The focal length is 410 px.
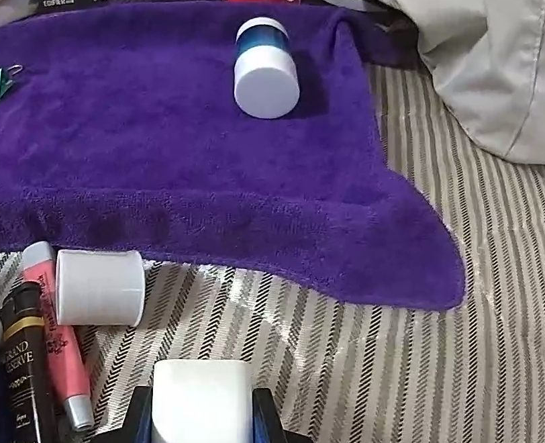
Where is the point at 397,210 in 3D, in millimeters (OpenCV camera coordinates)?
(47, -5, 151)

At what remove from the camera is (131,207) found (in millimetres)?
150

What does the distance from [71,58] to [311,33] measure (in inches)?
7.23

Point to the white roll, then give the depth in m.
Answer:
[101,288], 0.135 m

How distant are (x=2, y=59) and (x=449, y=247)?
14.00 inches

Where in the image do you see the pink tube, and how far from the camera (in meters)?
(60, 335), 0.136 meters

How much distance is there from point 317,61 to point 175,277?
0.192 metres

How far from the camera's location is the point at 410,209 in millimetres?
154

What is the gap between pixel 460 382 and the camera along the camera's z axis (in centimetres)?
14.9

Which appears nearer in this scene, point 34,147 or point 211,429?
point 211,429

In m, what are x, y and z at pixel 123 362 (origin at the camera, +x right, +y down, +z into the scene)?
(-0.056, 0.054, 0.144)

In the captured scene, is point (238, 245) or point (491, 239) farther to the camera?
point (491, 239)

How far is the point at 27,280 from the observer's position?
153 mm

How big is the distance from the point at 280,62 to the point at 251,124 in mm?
40

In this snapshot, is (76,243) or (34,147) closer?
(76,243)

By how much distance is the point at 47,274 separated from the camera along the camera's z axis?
154mm

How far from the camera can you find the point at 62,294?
12.9cm

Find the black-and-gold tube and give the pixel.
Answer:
(30,382)

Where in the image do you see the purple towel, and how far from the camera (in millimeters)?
[127,160], 209 millimeters

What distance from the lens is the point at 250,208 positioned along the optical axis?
0.149 meters

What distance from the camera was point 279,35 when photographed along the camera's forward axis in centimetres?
24.3

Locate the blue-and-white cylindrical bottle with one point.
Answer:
(265, 70)

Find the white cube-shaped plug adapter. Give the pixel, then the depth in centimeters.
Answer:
(201,415), 9.3 centimeters
